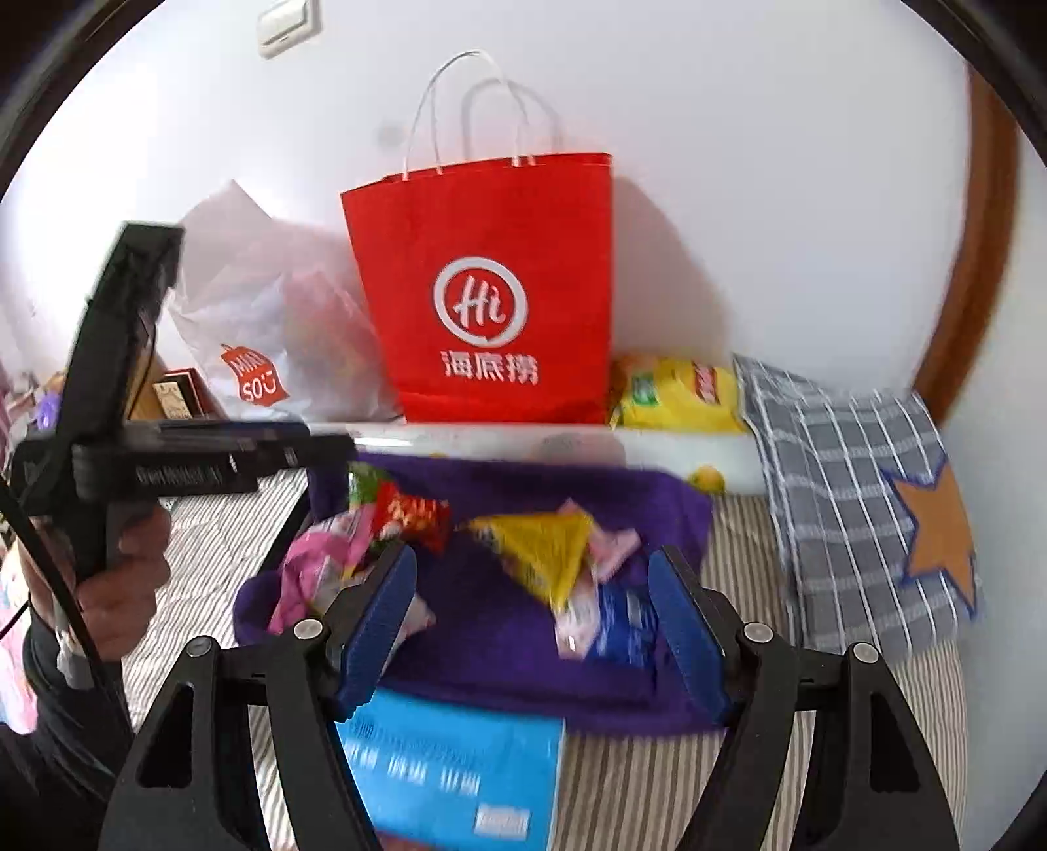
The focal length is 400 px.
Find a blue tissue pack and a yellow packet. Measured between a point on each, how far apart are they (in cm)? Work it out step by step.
Blue tissue pack: at (442, 775), depth: about 15.0 cm
Yellow packet: at (543, 550), depth: about 26.4 cm
Difference in the image plane: about 11.1 cm
Depth difference = 26.4 - 15.0 = 11.4 cm
Distance = sqrt(difference in the image plane^2 + depth difference^2) = sqrt(11.1^2 + 11.4^2) = 15.9 cm
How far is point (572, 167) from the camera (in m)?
0.23
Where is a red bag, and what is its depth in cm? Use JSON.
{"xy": [485, 264], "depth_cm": 29.9}
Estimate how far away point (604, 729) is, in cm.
19.1
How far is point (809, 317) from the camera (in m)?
0.37
